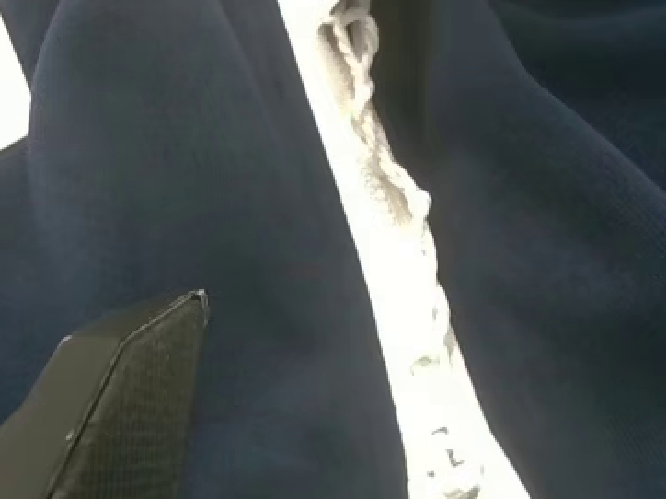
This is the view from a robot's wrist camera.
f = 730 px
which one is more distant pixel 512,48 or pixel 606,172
Pixel 512,48
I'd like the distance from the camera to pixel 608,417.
~4.6 inches
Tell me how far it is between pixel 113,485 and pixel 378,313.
~3.0 inches
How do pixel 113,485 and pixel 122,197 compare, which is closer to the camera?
Pixel 113,485
